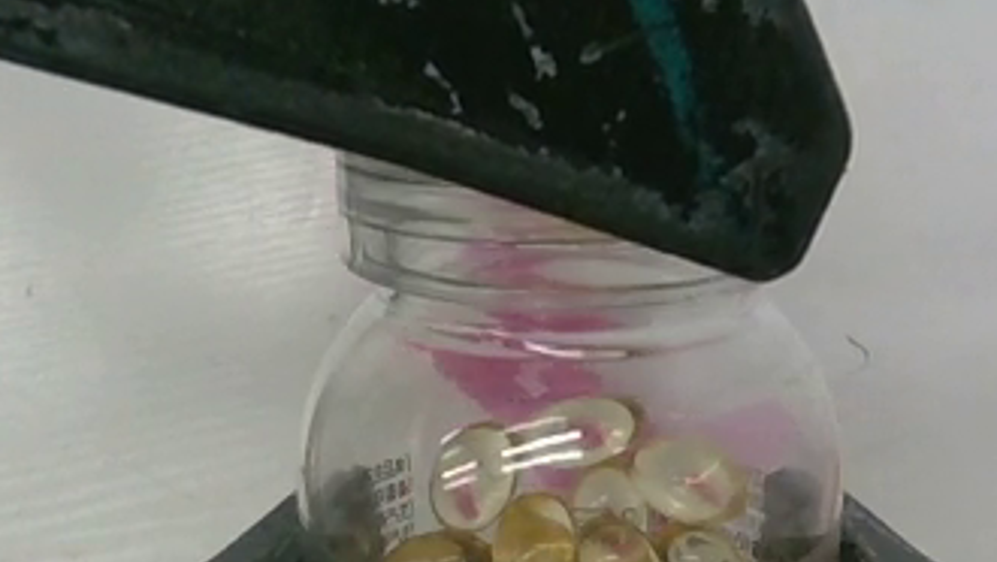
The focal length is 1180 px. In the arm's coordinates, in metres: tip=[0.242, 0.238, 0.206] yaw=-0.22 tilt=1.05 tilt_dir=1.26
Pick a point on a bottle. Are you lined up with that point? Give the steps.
Bottle: pixel (572, 469)
Spot straight below the gripper: (574, 487)
Error right in the picture ≈ -0.009 m
Error up in the picture ≈ -0.002 m
Picture right, in the arm's axes = (cos(yaw), sin(yaw)) = (cos(-0.22), sin(-0.22)) = (0.976, -0.218)
Picture up, in the arm's axes = (-sin(yaw), cos(yaw)) = (0.218, 0.976)
Move = error right × picture right + error up × picture up = -0.009 × (0.976, -0.218) + (-0.002) × (0.218, 0.976) = (-0.009, 0.000) m
Goal = tip + move = (0.242, 0.238) + (-0.009, 0.000) = (0.233, 0.238) m
Distance to move = √((-0.009)² + 0.000²) = 0.009 m
Lined up (within 0.02 m)? 0.009 < 0.02, so yes
